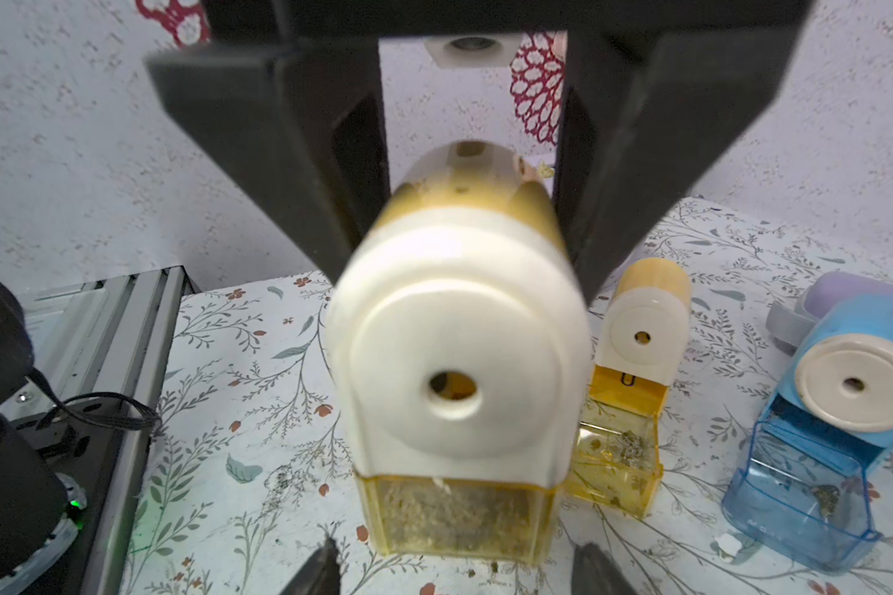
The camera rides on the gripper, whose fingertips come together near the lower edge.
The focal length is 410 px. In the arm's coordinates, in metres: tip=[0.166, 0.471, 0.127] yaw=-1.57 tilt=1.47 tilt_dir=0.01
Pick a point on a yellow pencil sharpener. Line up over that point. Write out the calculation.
Yellow pencil sharpener: pixel (458, 337)
Going straight down, the gripper lands at: (460, 574)
Gap right in the picture ≈ 0.002 m
Gap up in the picture ≈ -0.001 m
Picture right, in the arm's axes = (cos(yaw), sin(yaw)) = (cos(-1.57), sin(-1.57)) = (0.001, -1.000)
Picture up, in the arm's axes = (-sin(yaw), cos(yaw)) = (1.000, 0.001)
Move = gap right × picture right + gap up × picture up = 0.002 × (0.001, -1.000) + (-0.001) × (1.000, 0.001) = (-0.001, -0.002) m
Target = tip + move = (0.166, 0.471) + (-0.001, -0.002) = (0.165, 0.469) m
Distance to move = √((-0.001)² + (-0.002)²) = 0.002 m
Lined up before the move (within 0.02 m)? 0.002 < 0.02, so yes
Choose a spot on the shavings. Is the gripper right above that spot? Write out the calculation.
Shavings: pixel (434, 507)
Going straight down, the gripper lands at: (460, 574)
Gap right in the picture ≈ -0.005 m
Gap up in the picture ≈ 0.005 m
Picture right, in the arm's axes = (cos(yaw), sin(yaw)) = (cos(-1.57), sin(-1.57)) = (0.001, -1.000)
Picture up, in the arm's axes = (-sin(yaw), cos(yaw)) = (1.000, 0.001)
Move = gap right × picture right + gap up × picture up = -0.005 × (0.001, -1.000) + 0.005 × (1.000, 0.001) = (0.005, 0.005) m
Target = tip + move = (0.166, 0.471) + (0.005, 0.005) = (0.171, 0.476) m
Distance to move = √(0.005² + 0.005²) = 0.007 m
Lined up (within 0.02 m)? 0.007 < 0.02, so yes
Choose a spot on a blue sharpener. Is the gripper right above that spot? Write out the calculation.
Blue sharpener: pixel (865, 369)
Going straight down, the gripper lands at: (460, 574)
Gap right in the picture ≈ 0.201 m
Gap up in the picture ≈ 0.114 m
Picture right, in the arm's axes = (cos(yaw), sin(yaw)) = (cos(-1.57), sin(-1.57)) = (0.001, -1.000)
Picture up, in the arm's axes = (-sin(yaw), cos(yaw)) = (1.000, 0.001)
Move = gap right × picture right + gap up × picture up = 0.201 × (0.001, -1.000) + 0.114 × (1.000, 0.001) = (0.114, -0.201) m
Target = tip + move = (0.166, 0.471) + (0.114, -0.201) = (0.280, 0.270) m
Distance to move = √(0.114² + (-0.201)²) = 0.231 m
Lined up (within 0.02 m)? 0.231 ≥ 0.02, so no
